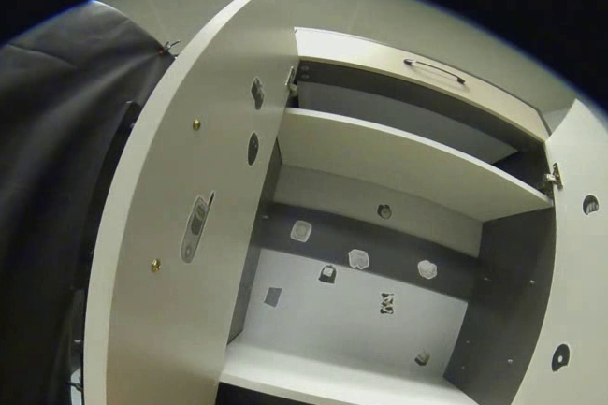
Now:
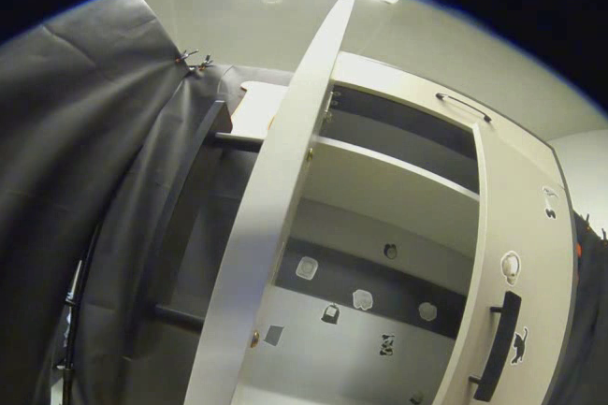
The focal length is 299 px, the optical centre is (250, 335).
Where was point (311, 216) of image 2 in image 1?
[298, 181]
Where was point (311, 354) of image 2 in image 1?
[311, 314]
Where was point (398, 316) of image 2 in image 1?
[397, 275]
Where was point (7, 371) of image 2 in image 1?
[27, 346]
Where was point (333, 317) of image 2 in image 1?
[330, 277]
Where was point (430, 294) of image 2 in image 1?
[429, 252]
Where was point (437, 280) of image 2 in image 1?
[434, 238]
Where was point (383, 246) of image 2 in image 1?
[377, 207]
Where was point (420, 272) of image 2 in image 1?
[416, 231]
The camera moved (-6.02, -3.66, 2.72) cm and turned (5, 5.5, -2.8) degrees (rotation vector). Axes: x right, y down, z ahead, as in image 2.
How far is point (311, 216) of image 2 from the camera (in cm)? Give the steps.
Match in image 1: (298, 181)
Lens distortion: too large to triangulate
Estimated depth ~ 62.2 cm
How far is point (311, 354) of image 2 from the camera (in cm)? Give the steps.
Match in image 1: (311, 314)
Lens distortion: small
Corrected for the turn = (311, 314) rotated by (-5, -5.5, 2.8) degrees = (282, 343)
Disparity in x = 282 - 311 = -29 px
Pixels from centre = 282 - 250 = 32 px
Depth = (focal length * move right - pixels from centre * move ahead) / disparity = (299 * (-6.02) - 32 * 2.72) / (-29) = (-1799.98 - 87.04) / (-29) = -1887.02 / (-29) = 65.1 cm
